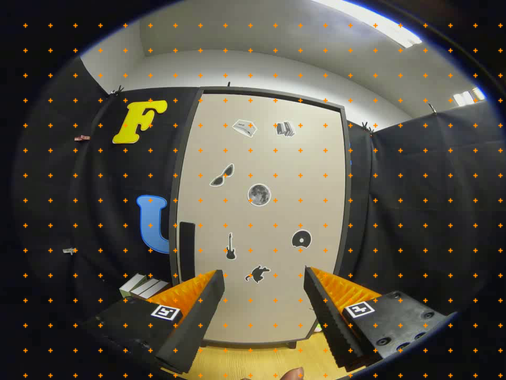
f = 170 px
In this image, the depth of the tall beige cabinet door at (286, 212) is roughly 34.8 cm.
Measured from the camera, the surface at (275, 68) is 141.8 cm away.
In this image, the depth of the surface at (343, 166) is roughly 36.2 cm.
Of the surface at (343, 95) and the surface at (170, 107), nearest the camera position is the surface at (170, 107).
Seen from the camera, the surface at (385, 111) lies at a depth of 147.6 cm.
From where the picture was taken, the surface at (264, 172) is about 35.6 cm away.
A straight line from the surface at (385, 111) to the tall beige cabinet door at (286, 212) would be 227.9 cm long.
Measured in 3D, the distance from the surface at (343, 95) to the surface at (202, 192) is 196.6 cm.
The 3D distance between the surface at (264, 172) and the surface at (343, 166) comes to 18.6 cm.
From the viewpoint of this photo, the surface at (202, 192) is 34.6 cm away.
